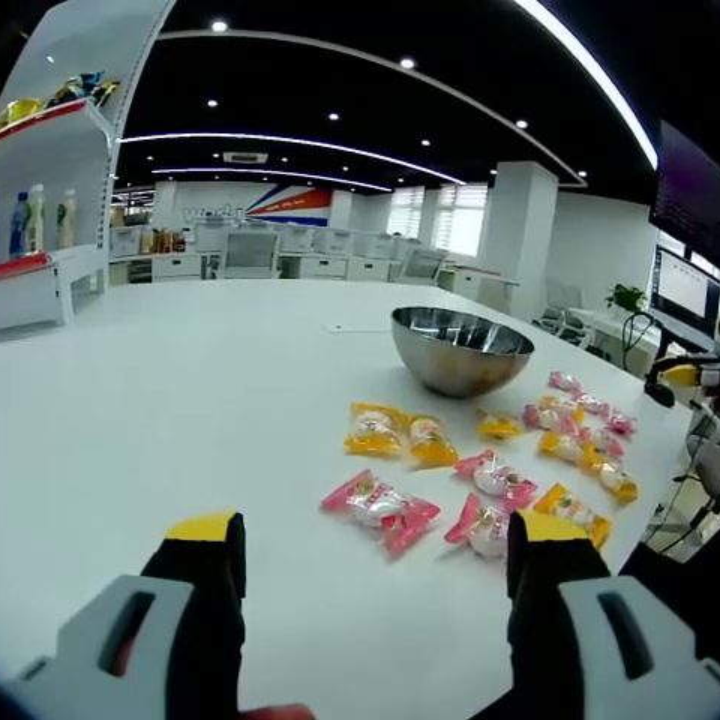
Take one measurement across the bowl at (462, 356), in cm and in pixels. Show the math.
True span ~ 15.6 cm
Opposite edges: (394, 339), (519, 370)
Apparent span = sqrt((519 - 394)**2 + (370 - 339)**2) = 129 px
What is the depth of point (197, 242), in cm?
191.1
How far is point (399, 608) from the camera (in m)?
0.15
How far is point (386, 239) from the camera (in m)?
2.67
